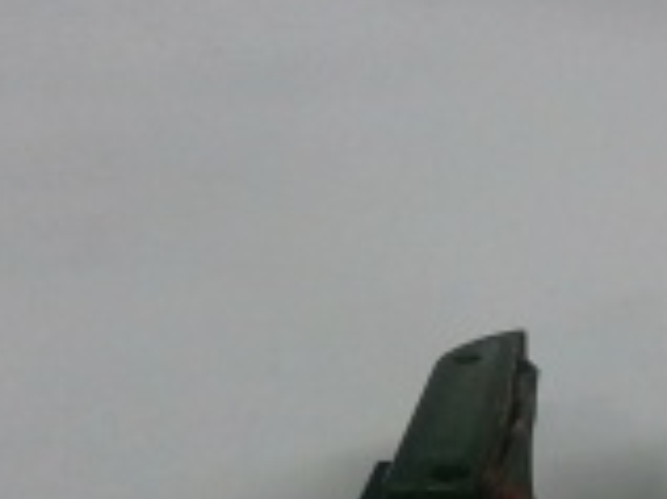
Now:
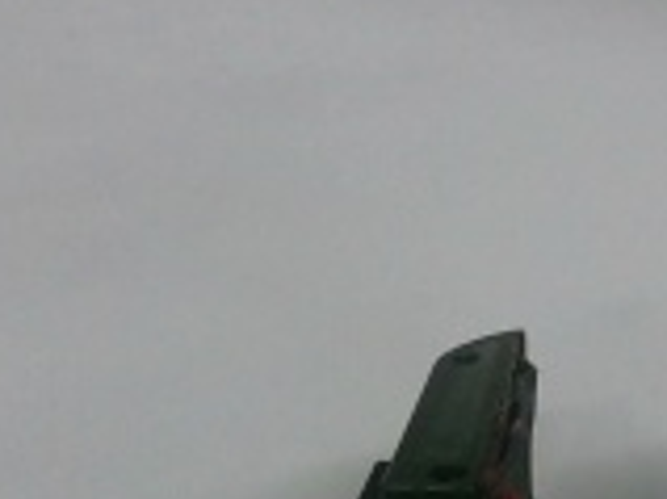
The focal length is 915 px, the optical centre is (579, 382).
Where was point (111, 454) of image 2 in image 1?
[106, 444]
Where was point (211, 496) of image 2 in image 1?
[207, 488]
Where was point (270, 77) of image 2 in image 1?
[269, 65]
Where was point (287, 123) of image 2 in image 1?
[286, 111]
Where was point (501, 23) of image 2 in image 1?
[502, 13]
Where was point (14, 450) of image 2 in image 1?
[8, 439]
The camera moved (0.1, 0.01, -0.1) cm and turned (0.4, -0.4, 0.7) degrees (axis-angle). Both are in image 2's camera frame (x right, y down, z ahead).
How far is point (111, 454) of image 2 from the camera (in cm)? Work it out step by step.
In image 1: (106, 444)
Lens distortion: small
With the camera's turn undone = (106, 444) rotated by (-0.4, 0.4, -0.7) degrees = (115, 456)
Shift in x = 115 - 111 = 4 px, too small to triangulate
Depth by eye ≈ 13.3 cm
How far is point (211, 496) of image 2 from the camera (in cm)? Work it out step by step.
In image 1: (207, 488)
Lens distortion: small
With the camera's turn undone = (207, 488) rotated by (-0.4, 0.4, -0.7) degrees = (215, 499)
Shift in x = 215 - 211 = 4 px, too small to triangulate
Depth by eye ≈ 12.9 cm
